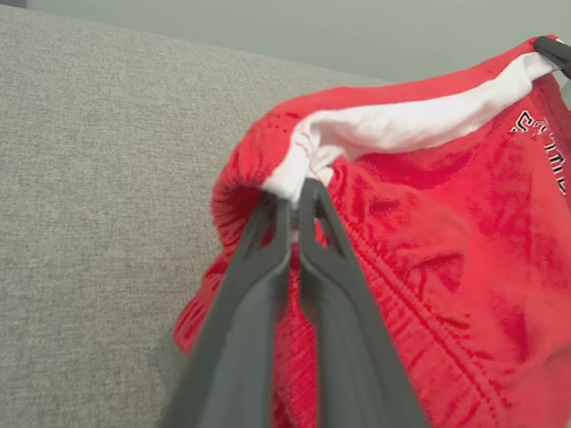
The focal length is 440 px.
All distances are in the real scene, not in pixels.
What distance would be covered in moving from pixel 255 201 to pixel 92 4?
1.754 ft

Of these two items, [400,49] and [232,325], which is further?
[400,49]

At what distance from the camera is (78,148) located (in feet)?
0.618

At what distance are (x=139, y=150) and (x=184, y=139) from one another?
0.025 meters

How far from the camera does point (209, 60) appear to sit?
29.5cm

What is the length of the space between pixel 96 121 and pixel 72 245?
0.239 feet

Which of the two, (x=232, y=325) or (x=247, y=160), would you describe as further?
(x=247, y=160)

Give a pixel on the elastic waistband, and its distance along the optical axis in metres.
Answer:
[333,137], 0.114 metres

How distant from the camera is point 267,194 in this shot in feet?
0.305

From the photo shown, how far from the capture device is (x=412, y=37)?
653 mm

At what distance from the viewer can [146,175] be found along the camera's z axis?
19.3 cm

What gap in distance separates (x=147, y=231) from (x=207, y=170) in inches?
1.90

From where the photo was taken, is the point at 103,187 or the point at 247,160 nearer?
the point at 247,160

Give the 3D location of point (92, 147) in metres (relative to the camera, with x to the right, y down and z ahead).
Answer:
(-0.087, -0.030, 0.192)

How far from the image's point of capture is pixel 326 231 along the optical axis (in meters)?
0.090

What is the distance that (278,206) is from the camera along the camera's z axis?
8.8 cm

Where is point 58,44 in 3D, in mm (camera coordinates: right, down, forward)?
(-133, -99, 242)

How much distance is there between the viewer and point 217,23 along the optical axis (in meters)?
0.564
